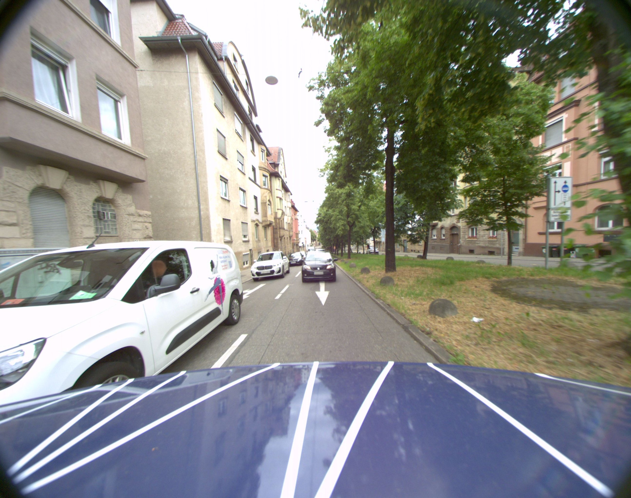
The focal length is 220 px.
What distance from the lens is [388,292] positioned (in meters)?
6.88

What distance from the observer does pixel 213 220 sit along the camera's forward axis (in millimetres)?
14454

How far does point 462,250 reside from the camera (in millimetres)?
28148

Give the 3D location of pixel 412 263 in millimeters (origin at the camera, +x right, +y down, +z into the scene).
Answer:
(6406, 823, 14871)

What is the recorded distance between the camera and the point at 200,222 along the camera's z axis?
13.9 metres

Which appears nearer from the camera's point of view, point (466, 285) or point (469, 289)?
point (469, 289)

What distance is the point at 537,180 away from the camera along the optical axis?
866cm

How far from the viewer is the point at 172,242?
14.1 meters

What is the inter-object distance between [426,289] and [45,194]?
1083 cm

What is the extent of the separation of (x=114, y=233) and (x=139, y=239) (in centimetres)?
86

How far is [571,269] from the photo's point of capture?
2.22 m

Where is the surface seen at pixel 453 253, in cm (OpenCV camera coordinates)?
(1856, 32, 3015)

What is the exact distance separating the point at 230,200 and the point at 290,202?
32652 mm

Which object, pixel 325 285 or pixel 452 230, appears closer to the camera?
pixel 325 285

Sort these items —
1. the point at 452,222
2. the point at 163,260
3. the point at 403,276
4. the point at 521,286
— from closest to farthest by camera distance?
the point at 163,260, the point at 521,286, the point at 403,276, the point at 452,222

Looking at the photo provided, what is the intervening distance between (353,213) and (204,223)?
43.5 feet

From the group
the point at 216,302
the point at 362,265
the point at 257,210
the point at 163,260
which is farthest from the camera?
the point at 257,210

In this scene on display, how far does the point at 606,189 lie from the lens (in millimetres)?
2043

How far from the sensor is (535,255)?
18.6m

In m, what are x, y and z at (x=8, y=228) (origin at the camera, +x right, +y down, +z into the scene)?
(-6.90, -0.51, 4.95)

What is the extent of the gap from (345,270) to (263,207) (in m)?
15.7

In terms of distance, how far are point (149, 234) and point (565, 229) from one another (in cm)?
1144

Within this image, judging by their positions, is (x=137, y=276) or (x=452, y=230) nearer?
(x=137, y=276)
